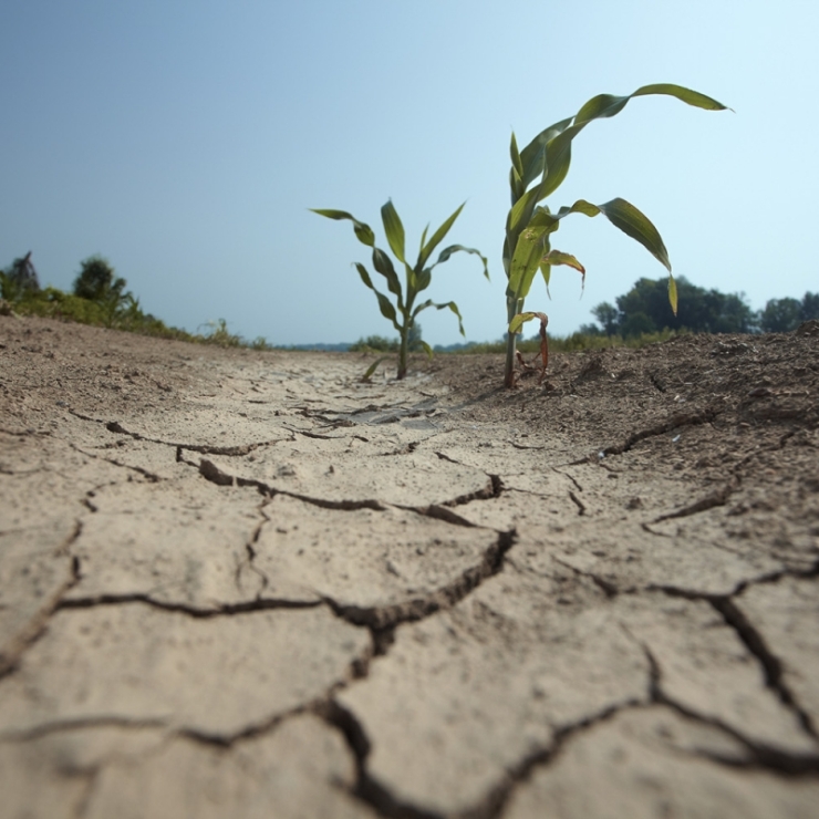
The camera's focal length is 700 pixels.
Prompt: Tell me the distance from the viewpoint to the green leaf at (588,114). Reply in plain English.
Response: The green leaf at (588,114) lies at roughly 91cm from the camera.

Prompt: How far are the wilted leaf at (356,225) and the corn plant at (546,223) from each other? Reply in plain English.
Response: The wilted leaf at (356,225) and the corn plant at (546,223) sit about 44cm from each other.

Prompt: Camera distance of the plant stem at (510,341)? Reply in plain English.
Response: Relative to the camera, the plant stem at (510,341) sits at a depth of 103cm.

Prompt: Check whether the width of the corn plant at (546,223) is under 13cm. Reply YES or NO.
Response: NO.

